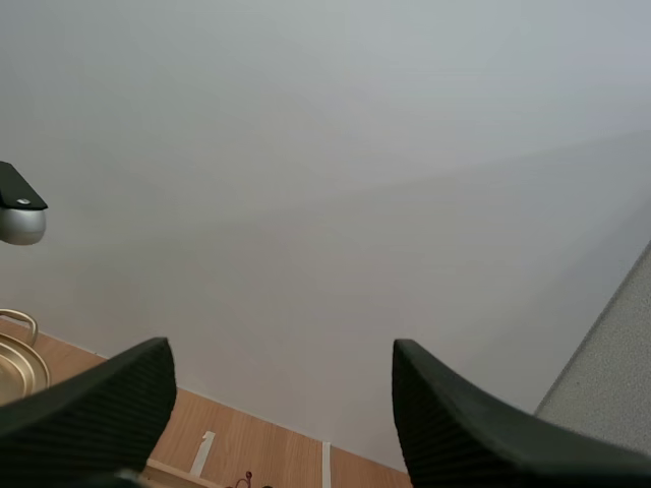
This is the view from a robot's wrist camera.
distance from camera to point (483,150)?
466 mm

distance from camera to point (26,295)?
516 mm

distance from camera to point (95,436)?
80 mm

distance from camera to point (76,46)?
432 mm

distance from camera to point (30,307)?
520 mm

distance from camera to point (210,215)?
487 mm

